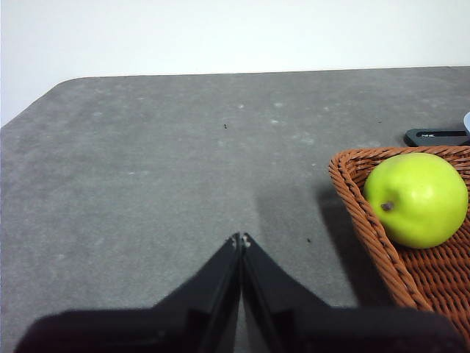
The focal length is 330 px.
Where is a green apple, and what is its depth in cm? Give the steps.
Position in the image: (416, 199)
Opposite edges: (392, 156), (447, 239)
Apparent span = sqrt((447 - 392)**2 + (239 - 156)**2) = 100 px
Physical span ~ 7.1 cm
Distance from the camera = focal length * physical span / apparent span = 330 * 7.1 / 100 = 23.4 cm
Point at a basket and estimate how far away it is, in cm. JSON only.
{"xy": [367, 220], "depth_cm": 22.2}
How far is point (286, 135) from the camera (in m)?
0.48
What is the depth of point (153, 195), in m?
0.36
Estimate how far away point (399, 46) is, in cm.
74.4
